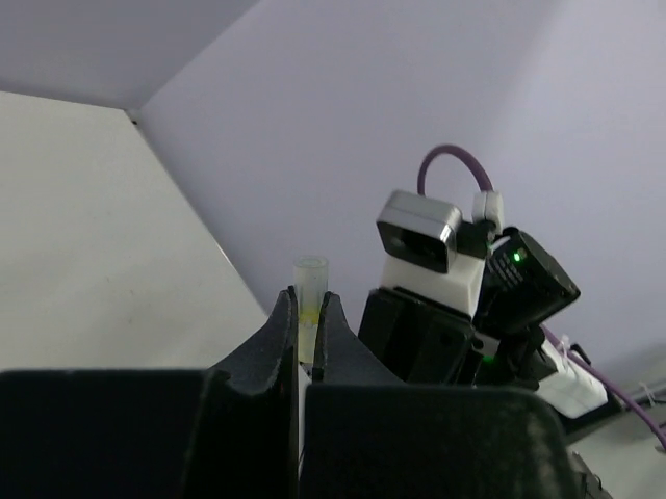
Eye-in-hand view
How far is the spot at pixel (636, 255) from where the picture was taken?
73.5 cm.
Would the spot at pixel (625, 137) be farther from the viewpoint than the spot at pixel (90, 194)? (yes/no)
Yes.
How far is the spot at pixel (523, 64) from me, looking through this camera?
69.5 cm.
Give me the depth of the spot at pixel (322, 141).
78.8 cm.
